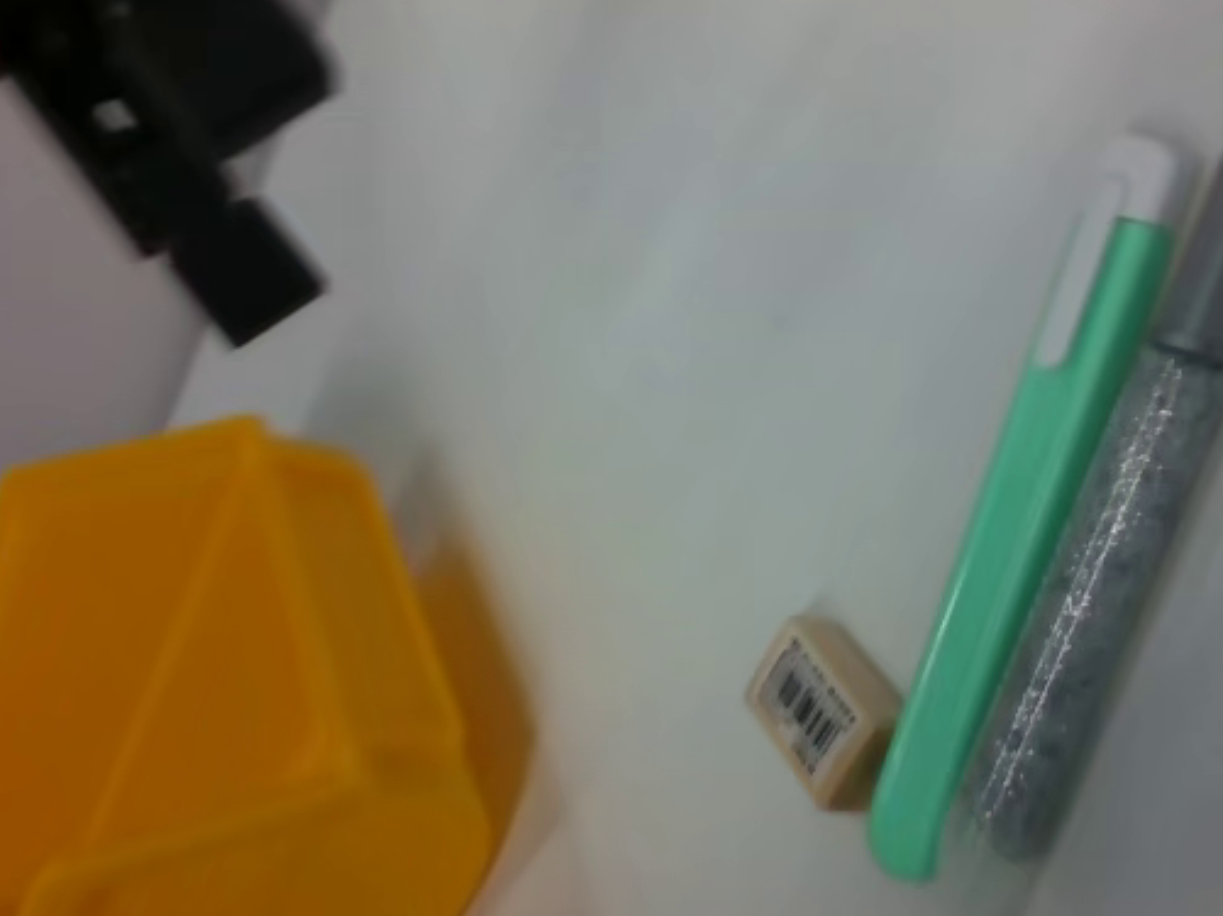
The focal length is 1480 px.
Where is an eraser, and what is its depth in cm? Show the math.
Position in the image: (828, 712)
Edge pixels: (772, 641), (877, 773)
Size in the image = sqrt((877 - 772)^2 + (773 - 641)^2) = 169 px
True size: about 3.3 cm
Distance = focal length * true size / size in the image = 1480 * 3.3 / 169 = 28.9 cm
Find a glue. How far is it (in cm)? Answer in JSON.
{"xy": [1133, 587], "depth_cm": 22.4}
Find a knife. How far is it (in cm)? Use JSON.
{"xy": [1024, 514], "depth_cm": 23.7}
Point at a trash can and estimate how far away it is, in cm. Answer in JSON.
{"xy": [172, 785], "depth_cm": 48.7}
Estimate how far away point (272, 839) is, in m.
0.331
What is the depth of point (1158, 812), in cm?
22.4
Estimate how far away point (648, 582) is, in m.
0.346
